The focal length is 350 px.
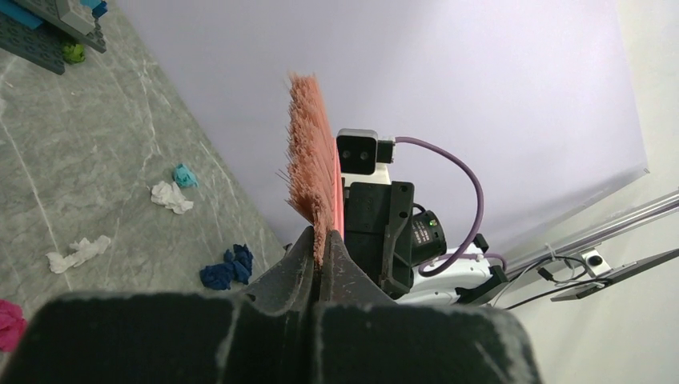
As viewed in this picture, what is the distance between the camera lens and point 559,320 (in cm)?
89.6

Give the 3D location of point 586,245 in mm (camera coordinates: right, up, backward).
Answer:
(583, -120, -804)

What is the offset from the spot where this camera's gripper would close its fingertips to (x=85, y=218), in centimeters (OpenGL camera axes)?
(-27.8, -1.0, -23.5)

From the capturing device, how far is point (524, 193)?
2.706 ft

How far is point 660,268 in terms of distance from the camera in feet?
2.766

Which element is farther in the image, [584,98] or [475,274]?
[584,98]

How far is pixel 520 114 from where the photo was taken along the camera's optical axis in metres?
0.748

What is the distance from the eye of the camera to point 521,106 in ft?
2.431

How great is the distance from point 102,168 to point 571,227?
100.6 cm

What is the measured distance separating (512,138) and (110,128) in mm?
766

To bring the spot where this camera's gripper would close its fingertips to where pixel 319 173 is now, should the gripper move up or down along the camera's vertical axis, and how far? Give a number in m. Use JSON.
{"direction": "up", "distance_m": 0.026}

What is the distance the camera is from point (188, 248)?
1.692 ft

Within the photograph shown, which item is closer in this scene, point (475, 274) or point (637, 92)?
point (475, 274)

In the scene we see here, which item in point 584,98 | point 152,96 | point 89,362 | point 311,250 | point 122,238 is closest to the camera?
point 89,362

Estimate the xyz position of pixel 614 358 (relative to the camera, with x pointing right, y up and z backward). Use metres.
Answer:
(0.747, -0.444, -0.925)

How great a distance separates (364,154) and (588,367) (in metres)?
1.022

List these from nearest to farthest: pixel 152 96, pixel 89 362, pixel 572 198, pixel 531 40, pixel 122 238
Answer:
1. pixel 89 362
2. pixel 122 238
3. pixel 152 96
4. pixel 531 40
5. pixel 572 198

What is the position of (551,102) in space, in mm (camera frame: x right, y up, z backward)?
(462, 201, -745)

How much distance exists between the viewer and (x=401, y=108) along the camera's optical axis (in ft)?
2.400

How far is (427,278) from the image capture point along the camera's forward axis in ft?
1.582

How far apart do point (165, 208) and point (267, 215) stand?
0.332 meters

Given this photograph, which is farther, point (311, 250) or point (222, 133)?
point (222, 133)

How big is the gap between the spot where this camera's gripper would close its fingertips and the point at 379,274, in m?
0.158

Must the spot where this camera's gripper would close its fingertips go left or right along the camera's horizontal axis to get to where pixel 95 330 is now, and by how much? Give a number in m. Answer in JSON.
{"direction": "left", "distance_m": 0.017}

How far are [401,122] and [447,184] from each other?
18.1cm

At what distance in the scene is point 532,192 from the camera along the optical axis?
0.826 metres

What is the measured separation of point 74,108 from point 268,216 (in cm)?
45.7
